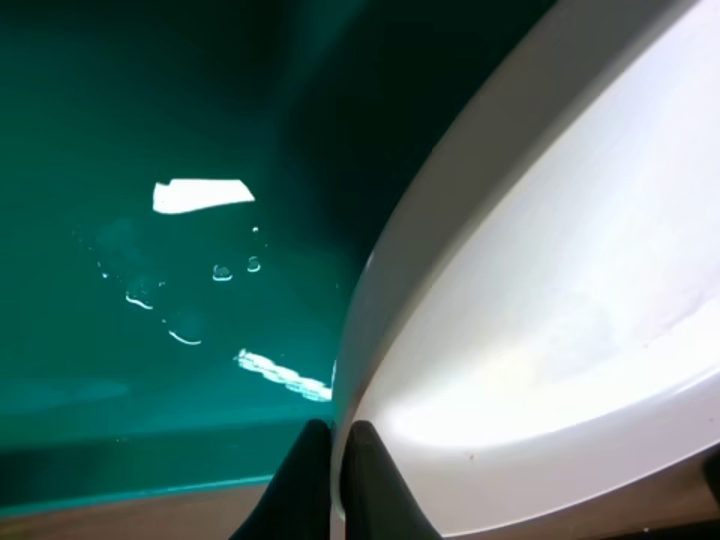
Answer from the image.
**How much distance separates the camera from the spot at [174, 131]?**
0.09 m or so.

**Please compute the straight-line distance between the spot at [654, 401] and the spot at [248, 449].**
About 0.14 m apart.

**Is the spot at [348, 108] nearer the camera than the spot at [612, 504] is? Write 1 for yes and 0 for no.**
1

**The spot at [654, 401] is how far from the camera?**
I'd say 0.17 m.

**The spot at [248, 449]: less than 0.09 m from camera? Write 1 for yes and 0 for no.**
0

**How far from the camera would you say the spot at [239, 377] is?**
I'd say 0.14 m.

**How far does the camera sit from the spot at [378, 167]?**
Estimated at 0.10 m.

